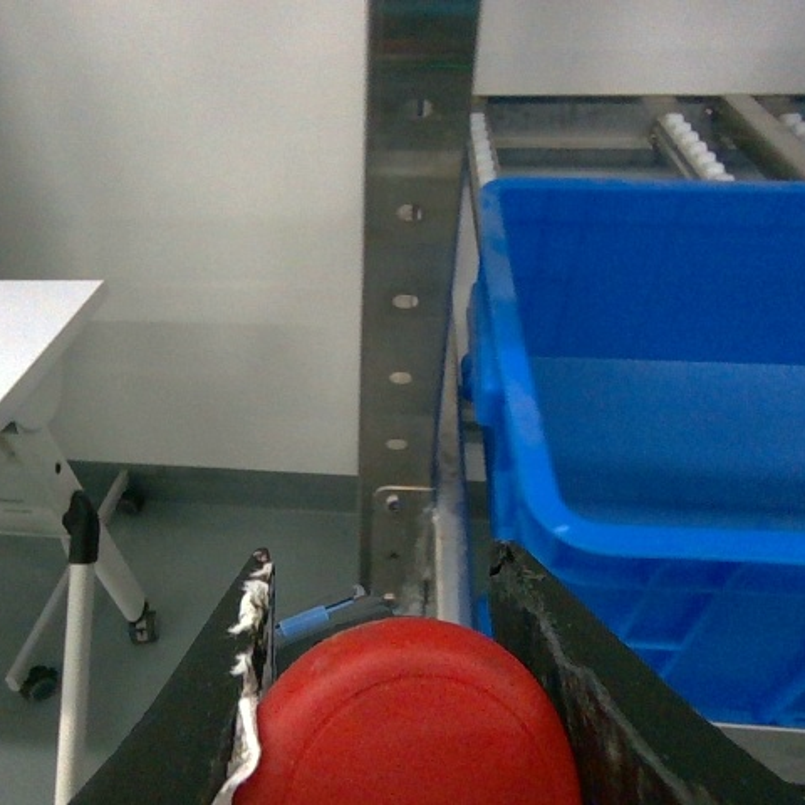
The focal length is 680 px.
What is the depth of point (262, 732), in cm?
6.9
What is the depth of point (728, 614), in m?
0.292
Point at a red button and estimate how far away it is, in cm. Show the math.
Pixel: (421, 711)
Endpoints: (259, 711), (554, 711)
Size in pixels = 554 − 259 = 295 px
Actual size ≈ 3.2 cm
Distance = focal length × actual size / size in pixels = 680 × 3.2 / 295 = 7.4 cm
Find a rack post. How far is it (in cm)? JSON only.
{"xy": [421, 250], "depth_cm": 36.1}
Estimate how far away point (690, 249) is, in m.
0.517
